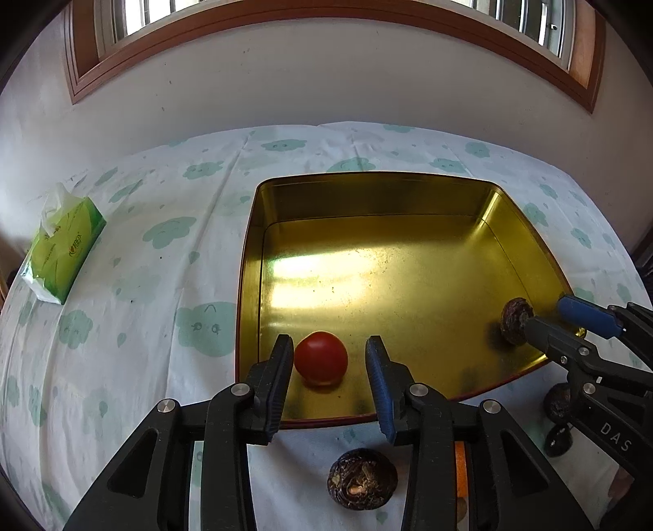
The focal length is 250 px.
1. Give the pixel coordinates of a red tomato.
(320, 360)
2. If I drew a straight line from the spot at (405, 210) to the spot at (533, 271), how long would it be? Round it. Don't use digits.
Five inches.
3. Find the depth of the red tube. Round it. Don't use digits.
Not found.
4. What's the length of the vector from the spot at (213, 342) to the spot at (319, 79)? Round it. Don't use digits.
Twenty-one inches.
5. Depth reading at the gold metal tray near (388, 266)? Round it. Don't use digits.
Eight inches.
